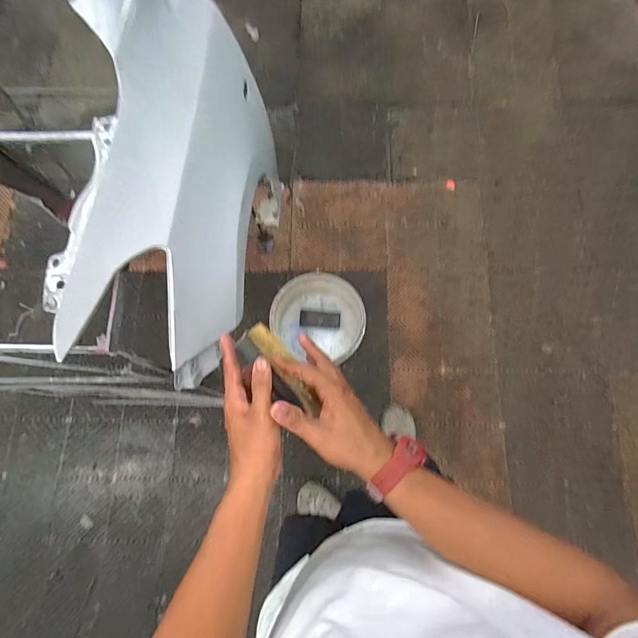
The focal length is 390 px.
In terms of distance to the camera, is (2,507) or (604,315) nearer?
(2,507)

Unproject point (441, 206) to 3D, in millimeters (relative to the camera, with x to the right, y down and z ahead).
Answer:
(512, -470, 1628)

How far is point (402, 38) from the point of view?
1.891 m

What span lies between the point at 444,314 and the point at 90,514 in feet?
4.797

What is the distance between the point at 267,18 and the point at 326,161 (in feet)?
2.661

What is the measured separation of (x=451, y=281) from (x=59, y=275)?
134.6cm

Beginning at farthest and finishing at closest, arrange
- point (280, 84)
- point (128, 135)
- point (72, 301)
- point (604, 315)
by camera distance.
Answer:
point (280, 84) → point (604, 315) → point (128, 135) → point (72, 301)

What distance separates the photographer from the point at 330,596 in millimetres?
375

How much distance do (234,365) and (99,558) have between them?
4.270 feet

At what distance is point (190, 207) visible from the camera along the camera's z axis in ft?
2.122

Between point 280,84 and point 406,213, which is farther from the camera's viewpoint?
point 280,84

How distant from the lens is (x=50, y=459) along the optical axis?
4.625 ft

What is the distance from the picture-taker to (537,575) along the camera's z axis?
0.333 metres

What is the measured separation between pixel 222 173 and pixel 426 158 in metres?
1.237

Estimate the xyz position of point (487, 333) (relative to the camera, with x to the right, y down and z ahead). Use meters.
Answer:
(0.650, 0.057, 1.501)

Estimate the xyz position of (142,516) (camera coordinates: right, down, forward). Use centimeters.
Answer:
(-61.7, 69.3, 135.9)

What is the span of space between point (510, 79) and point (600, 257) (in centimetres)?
88.9

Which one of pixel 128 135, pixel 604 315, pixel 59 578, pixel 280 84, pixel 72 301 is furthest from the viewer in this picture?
pixel 280 84

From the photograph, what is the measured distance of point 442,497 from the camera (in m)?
0.390

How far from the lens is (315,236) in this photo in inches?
63.83

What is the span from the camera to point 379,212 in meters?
1.631

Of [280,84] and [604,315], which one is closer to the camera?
[604,315]

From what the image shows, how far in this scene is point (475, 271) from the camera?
156.4cm
